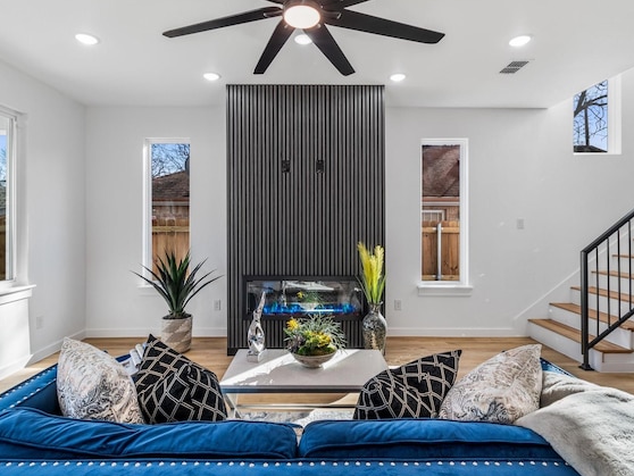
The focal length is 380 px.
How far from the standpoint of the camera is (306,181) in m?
3.75

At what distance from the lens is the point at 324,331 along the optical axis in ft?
7.85

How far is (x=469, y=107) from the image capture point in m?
4.27

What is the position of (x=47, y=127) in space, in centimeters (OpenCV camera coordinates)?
(-258, -105, 357)

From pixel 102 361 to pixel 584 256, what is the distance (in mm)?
3856

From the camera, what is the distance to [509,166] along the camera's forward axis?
4332 mm

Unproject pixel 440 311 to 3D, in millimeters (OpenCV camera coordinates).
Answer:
(1380, 824, 4360)

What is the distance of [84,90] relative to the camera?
12.0 ft

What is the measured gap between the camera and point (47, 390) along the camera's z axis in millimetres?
1297

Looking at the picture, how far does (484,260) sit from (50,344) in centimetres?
458

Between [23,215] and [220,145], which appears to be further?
[220,145]

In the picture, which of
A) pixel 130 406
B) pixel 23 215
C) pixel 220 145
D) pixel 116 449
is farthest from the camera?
pixel 220 145

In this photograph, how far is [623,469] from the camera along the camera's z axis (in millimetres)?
796

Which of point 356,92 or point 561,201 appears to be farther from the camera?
point 561,201

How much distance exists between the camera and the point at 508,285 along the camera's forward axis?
4.38 m

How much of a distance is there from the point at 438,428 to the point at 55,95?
172 inches

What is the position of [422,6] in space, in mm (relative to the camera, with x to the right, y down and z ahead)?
(633, -1399, 2283)

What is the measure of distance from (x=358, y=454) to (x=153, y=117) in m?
4.27

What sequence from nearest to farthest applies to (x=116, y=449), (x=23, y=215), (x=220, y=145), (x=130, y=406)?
1. (x=116, y=449)
2. (x=130, y=406)
3. (x=23, y=215)
4. (x=220, y=145)

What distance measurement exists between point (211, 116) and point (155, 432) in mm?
3854

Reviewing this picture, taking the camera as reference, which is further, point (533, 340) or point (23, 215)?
point (533, 340)

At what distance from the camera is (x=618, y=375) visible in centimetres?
324

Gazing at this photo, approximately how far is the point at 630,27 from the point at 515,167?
1.88 metres
